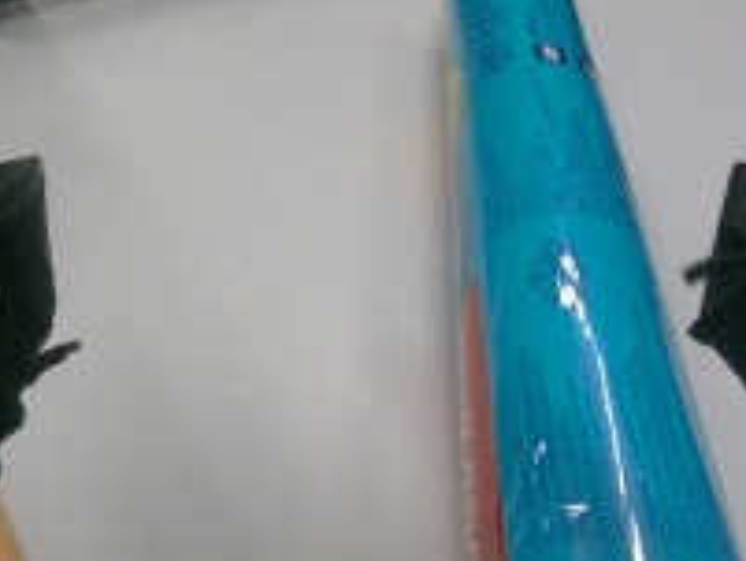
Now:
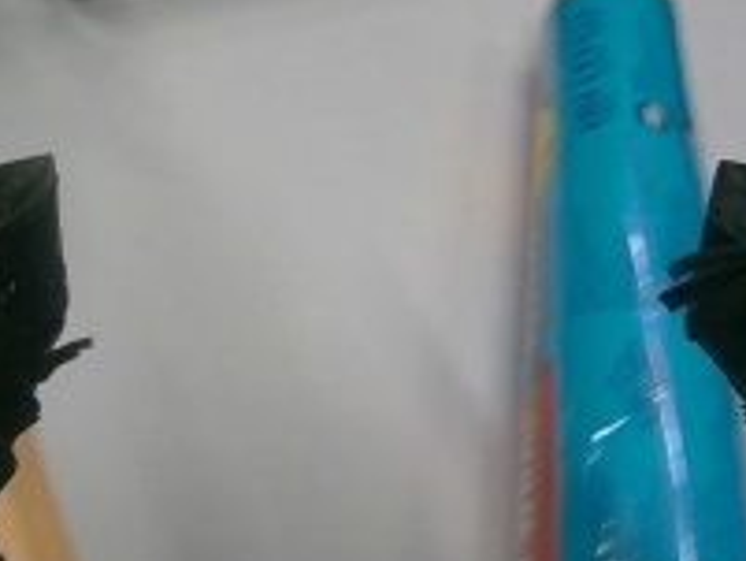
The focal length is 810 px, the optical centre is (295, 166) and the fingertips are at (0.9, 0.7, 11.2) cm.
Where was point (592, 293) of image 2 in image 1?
[508, 206]
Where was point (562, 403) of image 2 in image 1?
[489, 308]
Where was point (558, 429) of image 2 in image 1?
[487, 333]
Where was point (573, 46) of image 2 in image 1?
[472, 7]
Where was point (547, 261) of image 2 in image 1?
[465, 193]
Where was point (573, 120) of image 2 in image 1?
[477, 68]
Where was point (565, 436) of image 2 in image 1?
[494, 335]
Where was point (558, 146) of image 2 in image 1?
[466, 94]
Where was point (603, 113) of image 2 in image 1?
[504, 58]
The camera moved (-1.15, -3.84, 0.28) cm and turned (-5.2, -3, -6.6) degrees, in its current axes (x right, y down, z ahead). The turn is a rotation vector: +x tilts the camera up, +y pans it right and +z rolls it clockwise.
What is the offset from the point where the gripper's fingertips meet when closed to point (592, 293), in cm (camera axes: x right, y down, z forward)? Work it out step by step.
Same point in image 1: (508, 206)
Lens distortion: small
With the camera's turn undone = (508, 206) rotated by (5.2, 3, 6.6) degrees = (552, 160)
Disparity in y = 160 − 293 = -133 px
Pixels from centre = 160 − 166 = -6 px
Depth = (focal length × move down − pixels from centre × move ahead) ÷ disparity = (810 × (-3.84) − (-6) × 0.28) ÷ (-133) = (-3110.4 − (-1.68)) ÷ (-133) = -3108.72 ÷ (-133) = 23.4 cm
Right of the camera = (x − centre x) × depth ÷ focal length = (592 − 295) × 23.4 ÷ 810 = 8.6 cm
Down from the camera = (y − centre y) × depth ÷ focal length = (293 − 166) × 23.4 ÷ 810 = 3.7 cm
From the fingertips = (right, down, depth) − fingertips = (8.6, 3.7, 23.4) − (0.9, 0.7, 11.2) = (7.7, 3.0, 12.2) cm
Would closing now pinch that exact spot? no
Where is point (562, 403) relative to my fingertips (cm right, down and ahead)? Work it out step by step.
Same point in image 1: (489, 308)
Lens distortion: small
With the camera's turn undone = (489, 308) rotated by (5.2, 3, 6.6) degrees = (518, 258)
Disparity in y = 258 − 403 = -145 px
Pixels from centre = 258 − 166 = 92 px
Depth = (focal length × move down − pixels from centre × move ahead) ÷ disparity = (810 × (-3.84) − 92 × 0.28) ÷ (-145) = (-3110.4 − 25.76) ÷ (-145) = -3136.16 ÷ (-145) = 21.6 cm
Right of the camera = (x − centre x) × depth ÷ focal length = (562 − 295) × 21.6 ÷ 810 = 7.1 cm
Down from the camera = (y − centre y) × depth ÷ focal length = (403 − 166) × 21.6 ÷ 810 = 6.3 cm
From the fingertips = (right, down, depth) − fingertips = (7.1, 6.3, 21.6) − (0.9, 0.7, 11.2) = (6.2, 5.6, 10.4) cm
Would closing now pinch that exact spot? no
